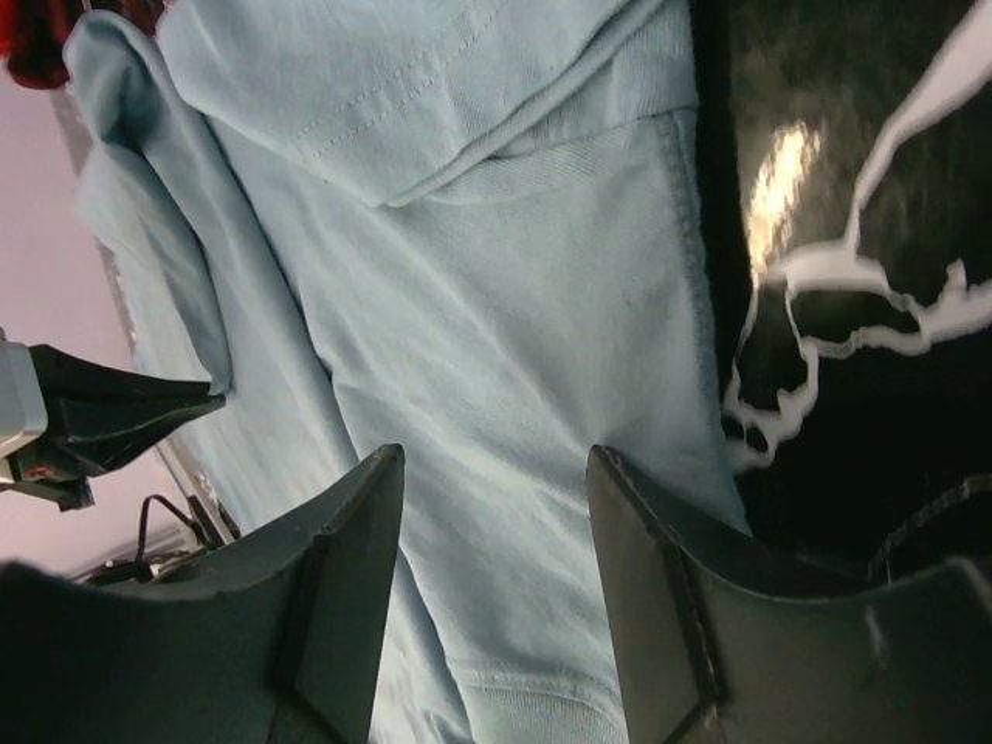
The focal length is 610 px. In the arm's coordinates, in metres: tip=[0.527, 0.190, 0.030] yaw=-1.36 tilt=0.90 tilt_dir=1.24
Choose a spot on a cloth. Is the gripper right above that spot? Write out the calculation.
Cloth: at (405, 217)
Spot straight below the gripper: (541, 433)
Gap right in the image ≈ -0.052 m
Gap up in the image ≈ 0.049 m
Image right, in the arm's axes = (cos(yaw), sin(yaw)) = (cos(-1.36), sin(-1.36)) = (0.209, -0.978)
Image up, in the arm's axes = (-sin(yaw), cos(yaw)) = (0.978, 0.209)
Move = gap right × image right + gap up × image up = -0.052 × (0.209, -0.978) + 0.049 × (0.978, 0.209) = (0.037, 0.061) m
New position = tip + move = (0.527, 0.190) + (0.037, 0.061) = (0.564, 0.251) m
Distance to move = √(0.037² + 0.061²) = 0.071 m
Lined up (within 0.02 m)? 0.071 ≥ 0.02, so no
